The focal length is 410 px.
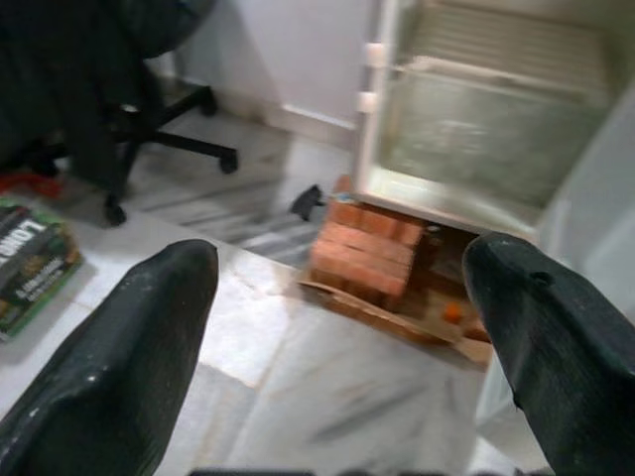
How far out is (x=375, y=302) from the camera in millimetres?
863

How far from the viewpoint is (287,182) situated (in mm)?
1185

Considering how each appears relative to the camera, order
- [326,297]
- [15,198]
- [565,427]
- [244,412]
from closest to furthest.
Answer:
1. [565,427]
2. [244,412]
3. [326,297]
4. [15,198]

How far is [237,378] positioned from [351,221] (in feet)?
1.282

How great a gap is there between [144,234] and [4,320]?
34.7 centimetres

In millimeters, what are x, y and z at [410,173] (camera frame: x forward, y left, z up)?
(821, -184, 129)

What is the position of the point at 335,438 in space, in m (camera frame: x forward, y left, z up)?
(0.726, -0.029, -0.367)

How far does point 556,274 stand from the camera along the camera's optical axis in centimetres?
7.4

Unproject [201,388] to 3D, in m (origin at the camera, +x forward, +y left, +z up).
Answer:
(0.772, 0.227, -0.292)

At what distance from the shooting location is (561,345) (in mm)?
65

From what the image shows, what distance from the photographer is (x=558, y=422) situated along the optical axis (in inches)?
2.68

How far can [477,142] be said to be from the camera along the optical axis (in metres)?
0.736

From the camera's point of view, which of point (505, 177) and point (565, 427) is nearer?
point (565, 427)

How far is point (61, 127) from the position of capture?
0.846 metres

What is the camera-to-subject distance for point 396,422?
0.748m

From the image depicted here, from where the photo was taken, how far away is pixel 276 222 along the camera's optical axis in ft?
3.555

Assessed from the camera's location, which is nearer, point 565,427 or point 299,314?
point 565,427

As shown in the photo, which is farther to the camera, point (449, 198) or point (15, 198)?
point (15, 198)

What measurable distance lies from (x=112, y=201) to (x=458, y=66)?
0.876 meters

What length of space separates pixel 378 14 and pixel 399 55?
11.7cm

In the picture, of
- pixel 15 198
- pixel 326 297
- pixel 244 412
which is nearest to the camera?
pixel 244 412

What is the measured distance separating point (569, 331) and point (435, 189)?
0.754m

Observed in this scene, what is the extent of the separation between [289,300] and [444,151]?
44.9 centimetres
